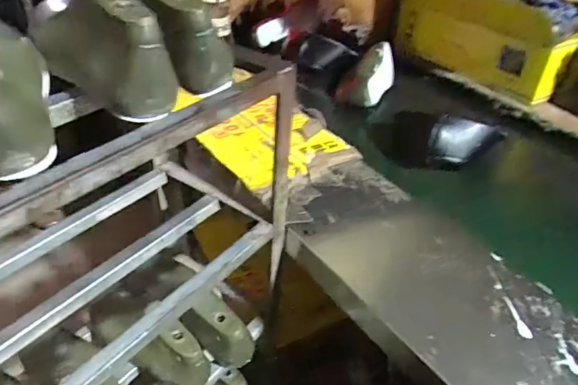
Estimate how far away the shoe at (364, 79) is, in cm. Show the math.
Edge pixels: (390, 44), (337, 102)
True size across the line of sight ≈ 17.8 cm
Size in pixels = √((390 − 337)² + (102 − 44)²) = 79 px
Focal length ≈ 450 px
Distance = focal length × true size / size in pixels = 450 × 17.8 / 79 = 101.4 cm
